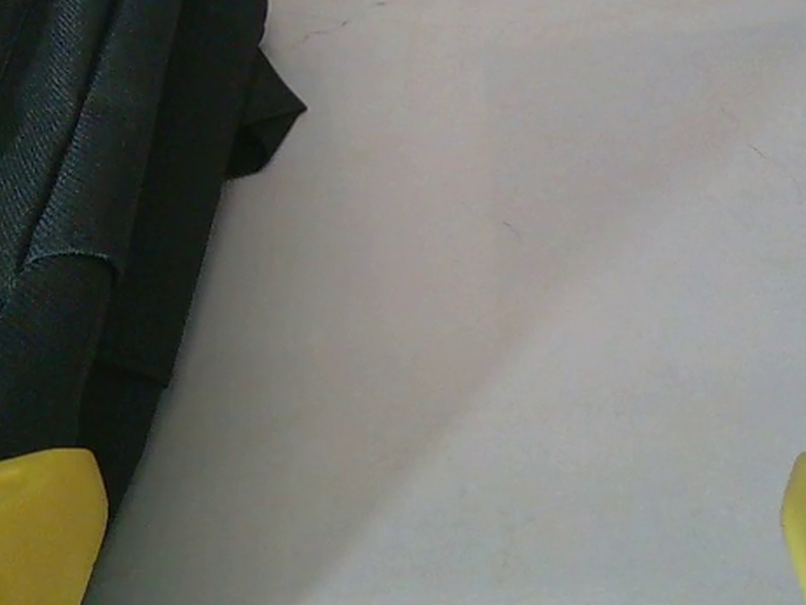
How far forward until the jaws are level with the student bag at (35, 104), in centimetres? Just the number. 8.9
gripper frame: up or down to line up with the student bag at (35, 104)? up
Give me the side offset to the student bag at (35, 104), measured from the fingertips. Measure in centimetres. left by 9.6
